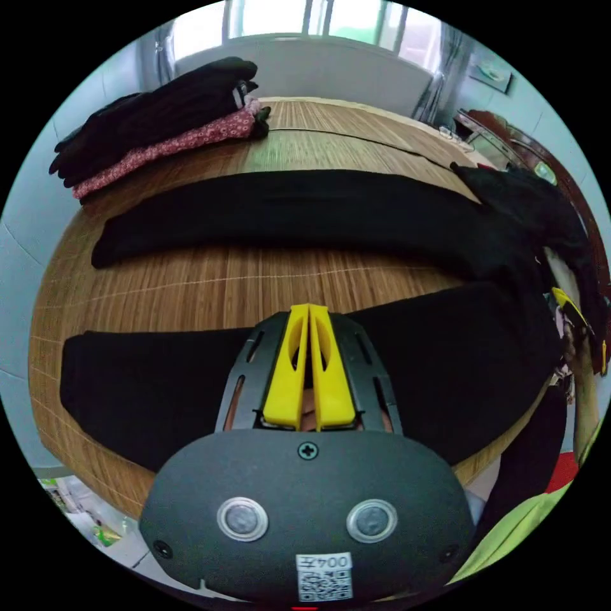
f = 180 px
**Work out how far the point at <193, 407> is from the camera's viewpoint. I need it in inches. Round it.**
5 in

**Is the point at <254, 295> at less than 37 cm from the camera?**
yes

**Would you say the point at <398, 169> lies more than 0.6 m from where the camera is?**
no

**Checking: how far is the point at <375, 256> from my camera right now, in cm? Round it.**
19 cm

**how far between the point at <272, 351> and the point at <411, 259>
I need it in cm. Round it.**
20 cm

